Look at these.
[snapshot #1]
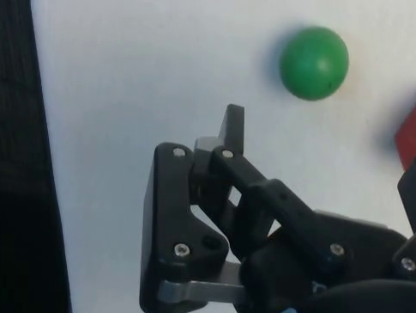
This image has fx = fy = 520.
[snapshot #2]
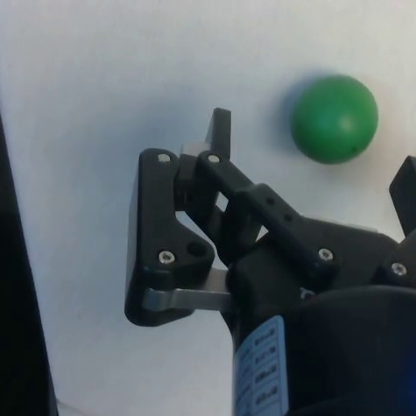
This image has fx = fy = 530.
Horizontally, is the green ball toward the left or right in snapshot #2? right
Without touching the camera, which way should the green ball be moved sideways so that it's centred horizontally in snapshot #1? left
